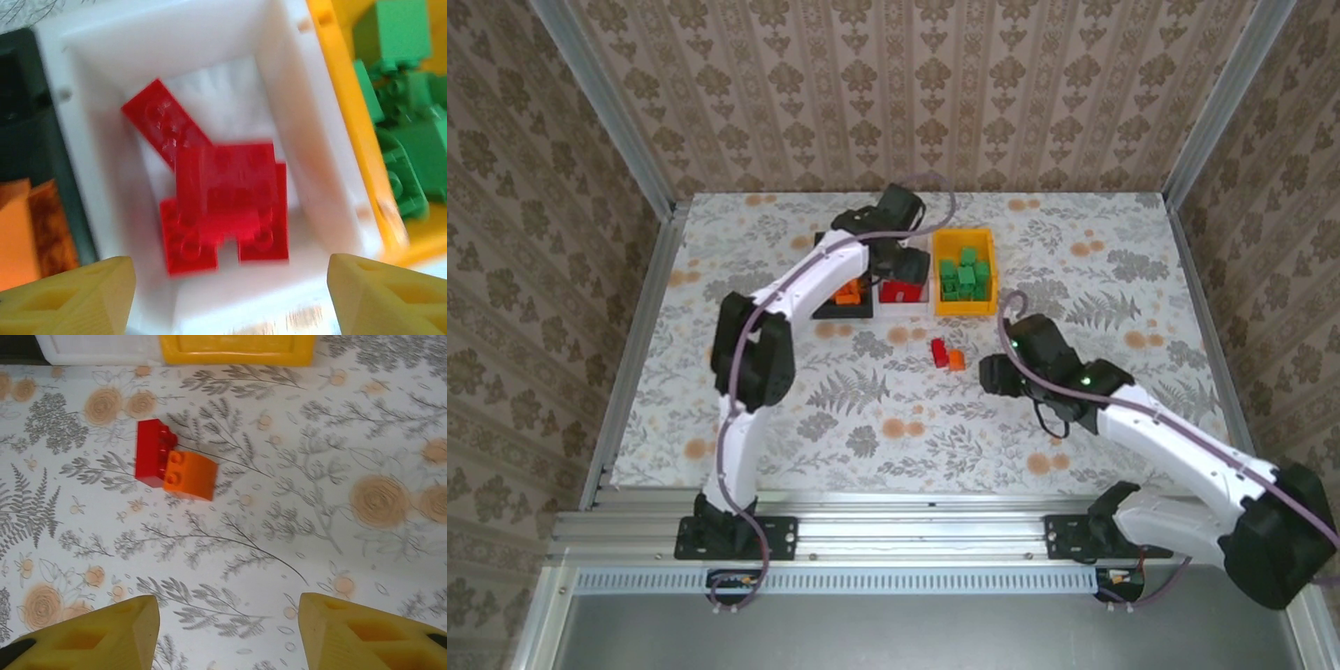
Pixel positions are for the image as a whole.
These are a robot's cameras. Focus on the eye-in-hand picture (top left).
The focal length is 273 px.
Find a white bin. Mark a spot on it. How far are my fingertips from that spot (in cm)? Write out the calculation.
Where the fingertips would meet: pixel (231, 267), depth ≈ 9.4 cm
White bin: pixel (329, 174), depth ≈ 13.0 cm
Forward = object depth - fingertip depth = 13.0 - 9.4 = 3.6 cm
Right of the fingertips ≈ 4.8 cm
Down from the fingertips ≈ -3.1 cm
Total distance = sqrt(forward^2 + right^2 + down^2) = sqrt(3.6^2 + 4.8^2 + (-3.1)^2) = 6.8 cm
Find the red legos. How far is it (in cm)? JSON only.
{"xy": [223, 203], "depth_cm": 13.7}
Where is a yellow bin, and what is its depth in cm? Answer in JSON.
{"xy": [335, 70], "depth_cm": 12.1}
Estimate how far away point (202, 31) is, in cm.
14.5
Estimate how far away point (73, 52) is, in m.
0.124
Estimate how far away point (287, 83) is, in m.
0.149
